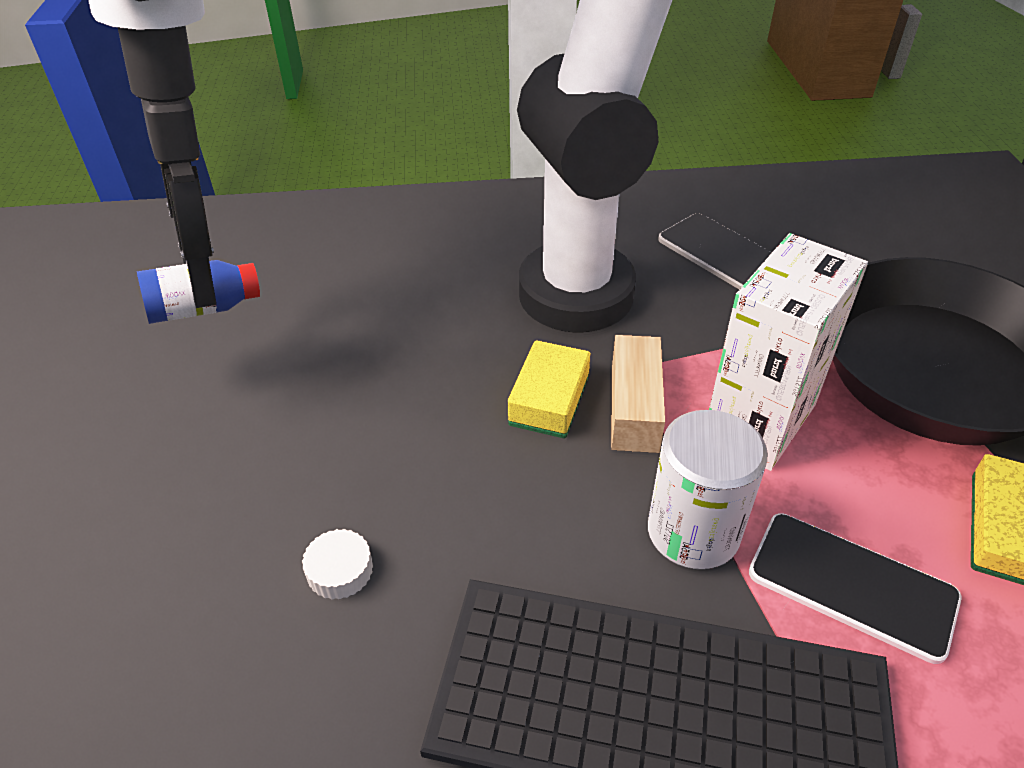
1. Does the gap between the lens and the sponge located at <549, 389> exceed 100 centimeters?
No.
2. How much larger is the depth of pixel <579, 370> than that of the keyboard located at <647, 692>?
~19.5 centimeters.
3. Tell me the distance between the camera and pixel <642, 532>.
~66.3 centimeters.
4. Determine whether pixel <509, 318> is located at a distance greater than 60 centimeters from the camera.
Yes.
5. Relative to the camera, is the phone located at <715, 248> farther off than pixel <280, 641>?
Yes.
